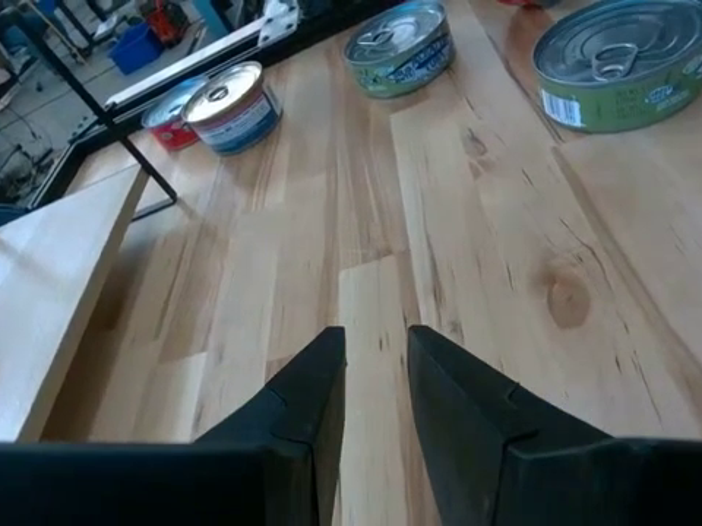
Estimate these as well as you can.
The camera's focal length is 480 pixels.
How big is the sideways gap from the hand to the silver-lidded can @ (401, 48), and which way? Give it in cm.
3.6 right
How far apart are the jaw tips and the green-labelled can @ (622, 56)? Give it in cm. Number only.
23.0
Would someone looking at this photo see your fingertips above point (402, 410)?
Yes
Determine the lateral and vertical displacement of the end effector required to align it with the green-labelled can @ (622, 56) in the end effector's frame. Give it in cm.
13.6 right / 7.5 up
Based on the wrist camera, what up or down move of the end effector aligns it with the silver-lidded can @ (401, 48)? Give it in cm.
8.9 up
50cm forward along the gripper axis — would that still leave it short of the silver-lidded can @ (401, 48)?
No
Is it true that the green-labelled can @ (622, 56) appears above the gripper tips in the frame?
Yes
